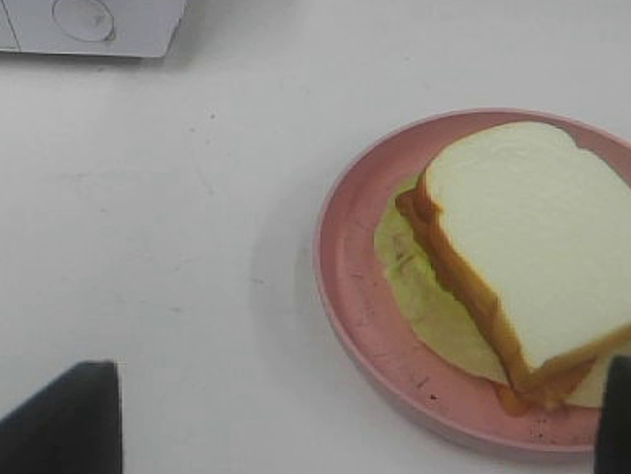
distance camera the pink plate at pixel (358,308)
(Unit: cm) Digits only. 40.5
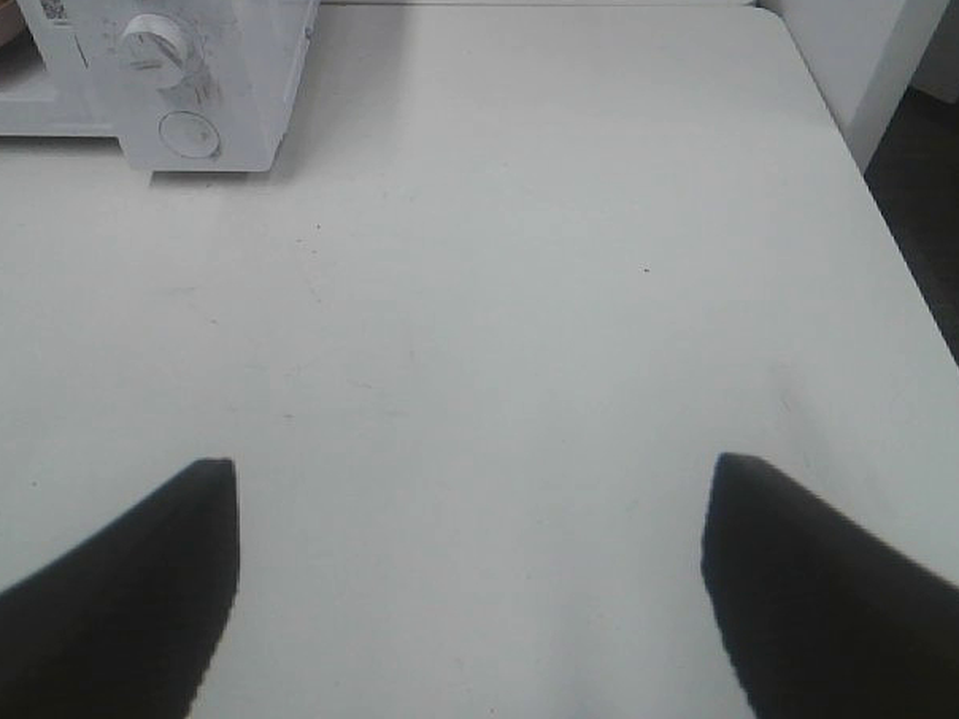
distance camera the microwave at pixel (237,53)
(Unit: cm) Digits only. 45.4
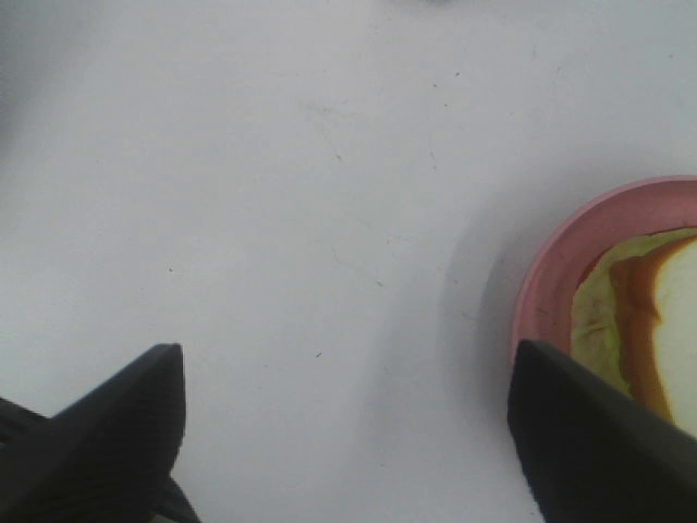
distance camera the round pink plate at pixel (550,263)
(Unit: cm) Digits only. 31.1
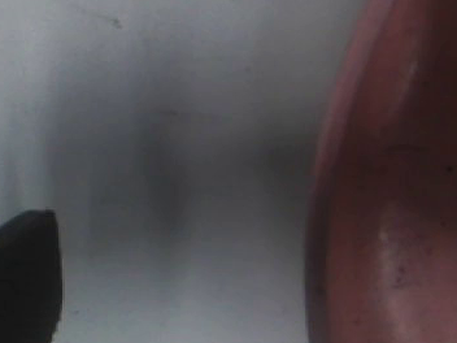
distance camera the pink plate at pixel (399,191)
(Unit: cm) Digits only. 12.3
